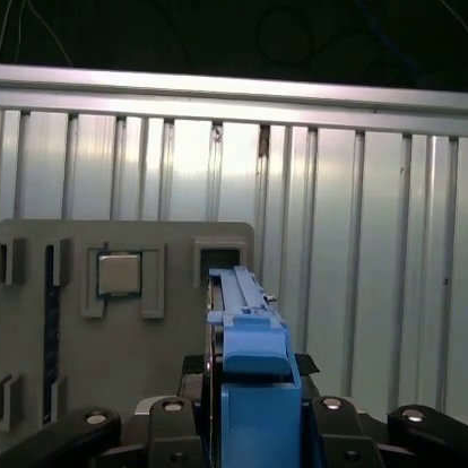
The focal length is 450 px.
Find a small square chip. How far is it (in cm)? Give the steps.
Position in the image: (120, 275)
Edge pixels: (119, 252), (119, 295)
Apparent span = 295 - 252 = 43 px
True span ≈ 3.4 cm
Distance = focal length × true span / apparent span = 450 × 3.4 / 43 = 35.6 cm
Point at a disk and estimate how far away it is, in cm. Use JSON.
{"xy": [249, 369], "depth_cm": 12.0}
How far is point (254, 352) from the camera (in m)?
0.122
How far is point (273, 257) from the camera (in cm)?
37.3
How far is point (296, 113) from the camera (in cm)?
37.7
